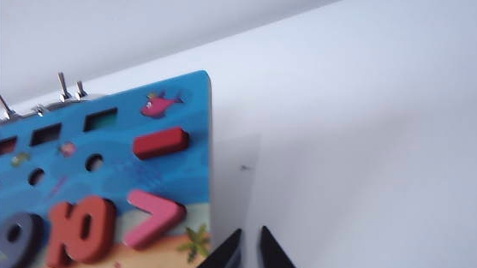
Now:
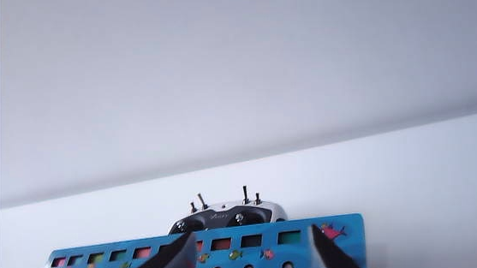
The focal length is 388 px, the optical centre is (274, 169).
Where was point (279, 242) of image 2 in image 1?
[86, 130]
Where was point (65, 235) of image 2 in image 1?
out of view
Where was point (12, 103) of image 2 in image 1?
out of view
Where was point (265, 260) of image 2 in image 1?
[61, 159]
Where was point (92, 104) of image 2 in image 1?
out of view
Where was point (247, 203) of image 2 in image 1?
[66, 98]
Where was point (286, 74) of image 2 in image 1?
out of view
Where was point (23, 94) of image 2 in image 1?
out of view
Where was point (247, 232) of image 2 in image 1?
[42, 124]
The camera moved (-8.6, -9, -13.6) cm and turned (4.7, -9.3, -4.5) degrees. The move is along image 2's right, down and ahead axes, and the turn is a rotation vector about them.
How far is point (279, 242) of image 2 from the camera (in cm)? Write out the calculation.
In image 1: (86, 130)
Lens distortion: small
Corrected for the turn = (86, 130) rotated by (-4.7, 9.3, 4.5) degrees = (162, 152)
Shift in x = 162 − 279 = -117 px
Pixels from centre = 162 − 274 = -112 px
Depth = (focal length × move right − pixels from centre × move ahead) / shift = (388 × (-8.6) − (-112) × (-13.6)) / (-117) = (-3336.8 − 1523.2) / (-117) = -4860 / (-117) = 41.5 cm
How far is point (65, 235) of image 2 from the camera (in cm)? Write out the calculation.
In image 1: out of view, so can't triangulate
Estimated depth ≈ 73.8 cm
